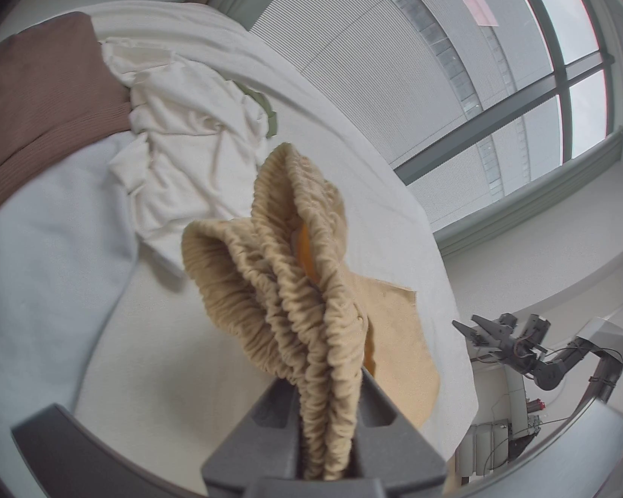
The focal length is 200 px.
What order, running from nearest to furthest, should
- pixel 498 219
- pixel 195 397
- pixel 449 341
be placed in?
pixel 195 397, pixel 449 341, pixel 498 219

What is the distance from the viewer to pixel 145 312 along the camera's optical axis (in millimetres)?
108

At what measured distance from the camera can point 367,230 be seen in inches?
15.98

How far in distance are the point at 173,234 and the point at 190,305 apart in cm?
5.5

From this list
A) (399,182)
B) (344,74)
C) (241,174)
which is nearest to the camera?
(241,174)

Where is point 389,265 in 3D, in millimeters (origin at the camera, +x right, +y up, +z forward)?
(173, -37, 416)

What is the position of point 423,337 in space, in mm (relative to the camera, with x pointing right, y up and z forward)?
(243, -194, 365)

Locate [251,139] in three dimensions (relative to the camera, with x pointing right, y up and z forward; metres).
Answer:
(-0.075, 0.136, 0.218)

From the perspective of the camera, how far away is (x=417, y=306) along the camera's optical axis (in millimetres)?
436

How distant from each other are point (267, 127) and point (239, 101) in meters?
0.055

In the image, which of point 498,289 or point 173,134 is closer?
point 173,134

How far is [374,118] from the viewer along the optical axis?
1019mm

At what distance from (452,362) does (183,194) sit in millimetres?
799

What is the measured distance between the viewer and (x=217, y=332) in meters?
0.139

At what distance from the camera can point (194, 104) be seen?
0.141 metres

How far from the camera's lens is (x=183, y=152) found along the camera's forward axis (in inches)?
5.39

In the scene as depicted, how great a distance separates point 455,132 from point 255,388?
1.625 metres

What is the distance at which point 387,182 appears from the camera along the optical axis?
79.0cm

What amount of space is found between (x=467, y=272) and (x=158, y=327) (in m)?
2.200

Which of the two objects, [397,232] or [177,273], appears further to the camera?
[397,232]

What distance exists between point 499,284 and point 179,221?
7.196 ft

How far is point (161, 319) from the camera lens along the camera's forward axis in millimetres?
115

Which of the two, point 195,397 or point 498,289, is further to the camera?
point 498,289
